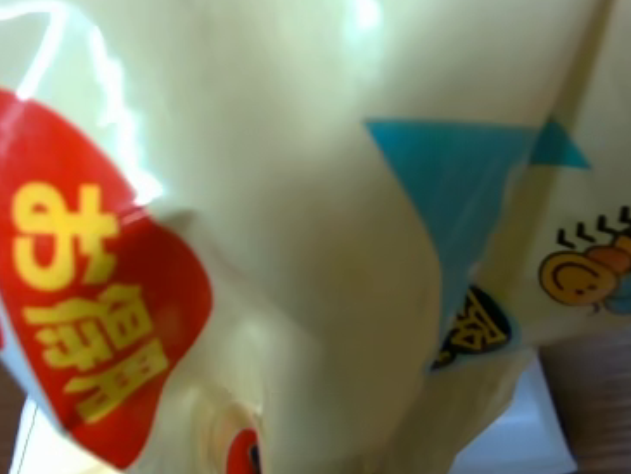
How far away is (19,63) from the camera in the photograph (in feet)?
0.18

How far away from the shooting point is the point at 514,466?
238mm

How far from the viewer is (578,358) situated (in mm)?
248

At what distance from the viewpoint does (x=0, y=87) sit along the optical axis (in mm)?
54
